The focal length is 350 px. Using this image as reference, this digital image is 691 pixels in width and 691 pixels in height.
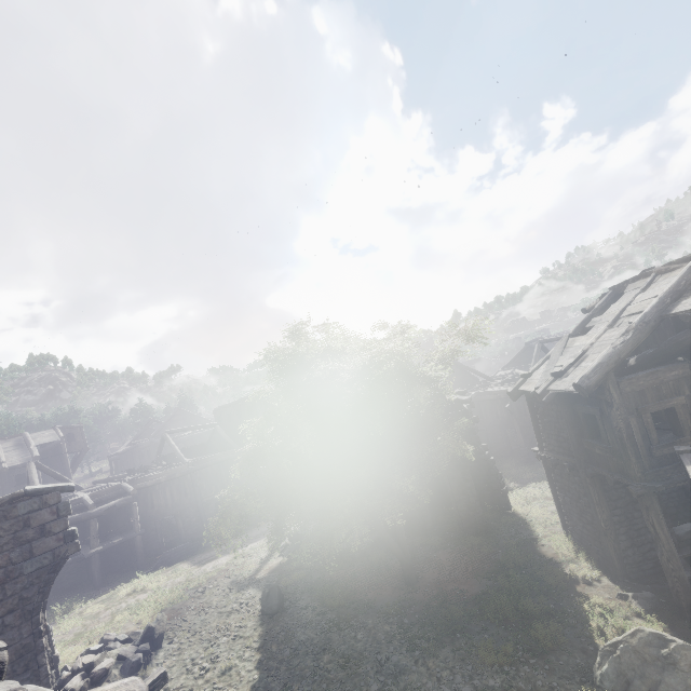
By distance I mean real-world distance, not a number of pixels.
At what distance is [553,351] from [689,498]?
7995 millimetres

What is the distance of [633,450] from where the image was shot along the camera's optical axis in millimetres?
9922

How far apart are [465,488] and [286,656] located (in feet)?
34.2

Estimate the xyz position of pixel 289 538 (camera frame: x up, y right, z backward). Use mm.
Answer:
(-11313, -3264, -20281)

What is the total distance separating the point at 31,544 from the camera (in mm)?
10516

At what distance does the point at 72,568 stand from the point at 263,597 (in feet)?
54.0

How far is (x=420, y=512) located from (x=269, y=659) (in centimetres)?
1013

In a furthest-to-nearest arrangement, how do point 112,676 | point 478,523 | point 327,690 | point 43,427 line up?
1. point 43,427
2. point 478,523
3. point 112,676
4. point 327,690

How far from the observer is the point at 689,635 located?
888 cm

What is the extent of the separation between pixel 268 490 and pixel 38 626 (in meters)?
7.41

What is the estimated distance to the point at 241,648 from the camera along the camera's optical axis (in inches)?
477

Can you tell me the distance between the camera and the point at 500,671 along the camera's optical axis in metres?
9.15

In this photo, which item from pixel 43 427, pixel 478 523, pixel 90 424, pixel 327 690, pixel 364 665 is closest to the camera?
pixel 327 690

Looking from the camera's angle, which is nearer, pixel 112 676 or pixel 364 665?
pixel 364 665

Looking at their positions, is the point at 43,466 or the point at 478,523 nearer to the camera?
the point at 478,523

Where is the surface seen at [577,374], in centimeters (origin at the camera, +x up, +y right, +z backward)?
(-95, 771, -1151)

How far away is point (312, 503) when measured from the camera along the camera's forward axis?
10.5 metres

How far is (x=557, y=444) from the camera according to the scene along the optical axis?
1353 cm

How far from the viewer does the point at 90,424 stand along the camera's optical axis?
5388 cm

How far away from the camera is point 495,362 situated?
79.9m

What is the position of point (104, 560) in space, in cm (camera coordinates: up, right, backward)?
(-1437, -1610, -2305)

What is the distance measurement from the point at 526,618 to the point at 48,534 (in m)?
15.1

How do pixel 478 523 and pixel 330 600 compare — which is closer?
pixel 330 600
